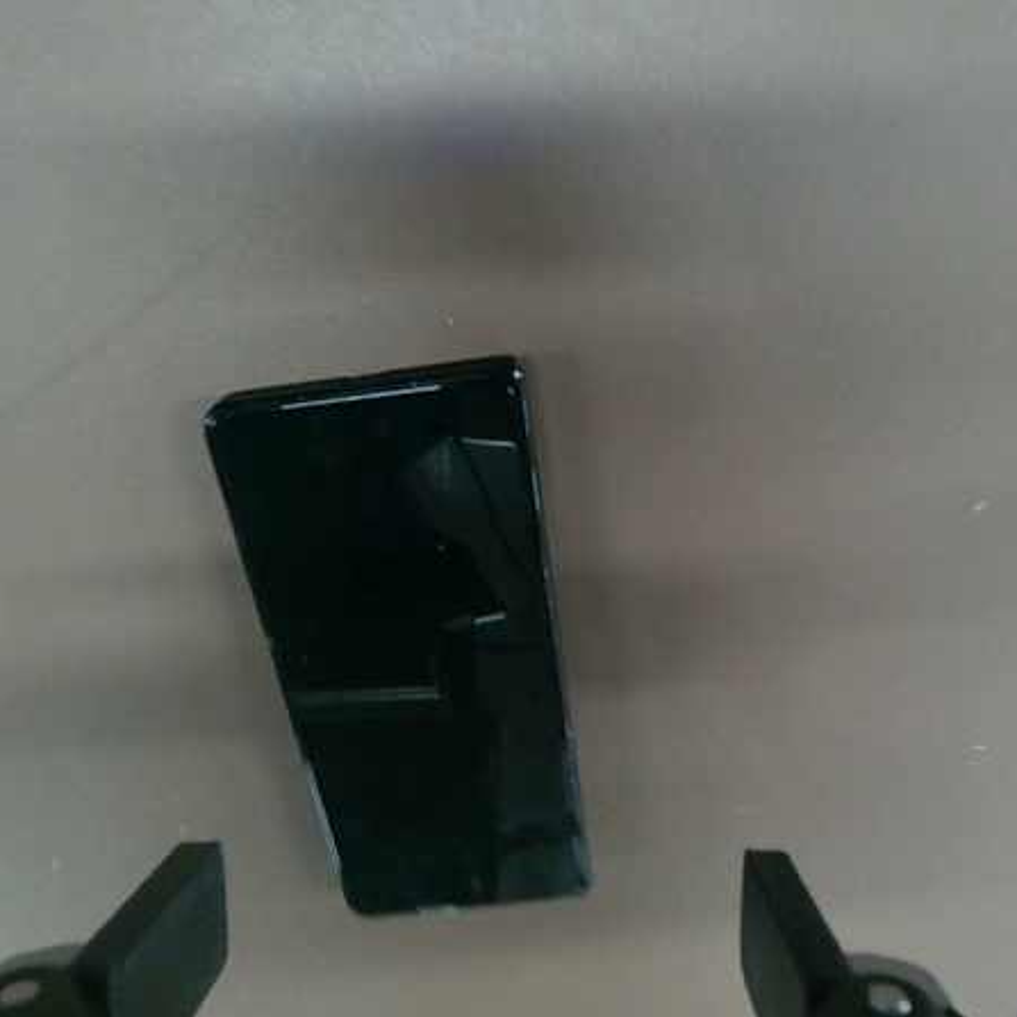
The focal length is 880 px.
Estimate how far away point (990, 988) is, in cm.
30.8
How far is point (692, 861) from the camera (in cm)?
27.4
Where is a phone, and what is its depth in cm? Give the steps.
Position in the image: (385, 506)
Edge pixels: (274, 660), (556, 623)
Apparent size = √((556 - 274)² + (660 - 623)²) = 284 px
True size ≈ 7.1 cm
Distance from the camera = focal length × true size / apparent size = 880 × 7.1 / 284 = 22.0 cm
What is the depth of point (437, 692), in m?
0.228
